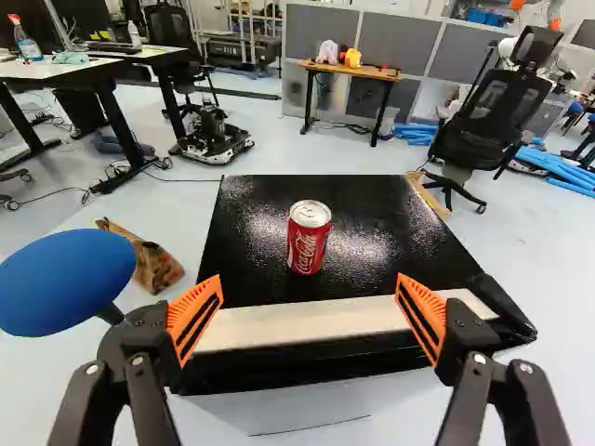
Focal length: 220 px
breadth of the can ... 56 mm
camera depth of the fridge ... 343 mm
the can measured length ... 111 mm
est. distance the fridge to the can ... 93 mm
